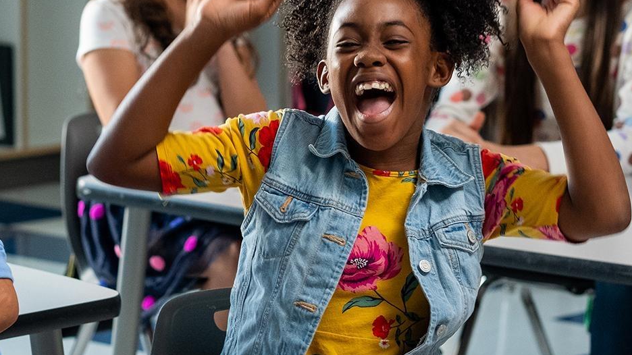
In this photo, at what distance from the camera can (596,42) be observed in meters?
3.05

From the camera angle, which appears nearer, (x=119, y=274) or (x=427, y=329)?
(x=427, y=329)

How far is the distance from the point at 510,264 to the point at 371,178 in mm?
575

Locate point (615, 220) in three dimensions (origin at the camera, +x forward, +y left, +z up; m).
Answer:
(1.77, -0.33, -0.05)

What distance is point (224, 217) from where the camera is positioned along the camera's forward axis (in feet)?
8.59

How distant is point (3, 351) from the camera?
12.6ft

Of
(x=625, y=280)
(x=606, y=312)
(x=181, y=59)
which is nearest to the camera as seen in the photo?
(x=181, y=59)

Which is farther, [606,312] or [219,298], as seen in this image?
[606,312]

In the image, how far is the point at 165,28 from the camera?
10.3 ft

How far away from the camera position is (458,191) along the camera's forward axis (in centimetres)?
182

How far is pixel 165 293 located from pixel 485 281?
2.00 ft

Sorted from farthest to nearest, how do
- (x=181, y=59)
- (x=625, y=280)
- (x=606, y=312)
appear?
1. (x=606, y=312)
2. (x=625, y=280)
3. (x=181, y=59)

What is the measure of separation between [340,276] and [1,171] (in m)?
4.22

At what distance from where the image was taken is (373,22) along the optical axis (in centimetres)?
182

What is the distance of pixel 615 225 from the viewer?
70.0 inches

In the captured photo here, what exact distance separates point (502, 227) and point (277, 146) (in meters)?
0.27

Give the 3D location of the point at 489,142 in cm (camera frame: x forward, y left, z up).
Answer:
(299, -32, 6)

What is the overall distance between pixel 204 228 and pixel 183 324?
1175mm

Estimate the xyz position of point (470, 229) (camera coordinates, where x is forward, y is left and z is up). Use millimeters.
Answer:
(1811, -173, -59)

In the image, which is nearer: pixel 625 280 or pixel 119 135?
pixel 119 135

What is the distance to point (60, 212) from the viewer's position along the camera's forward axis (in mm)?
5428

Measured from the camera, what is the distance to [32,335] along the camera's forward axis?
218cm

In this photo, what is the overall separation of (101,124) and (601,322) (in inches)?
39.1
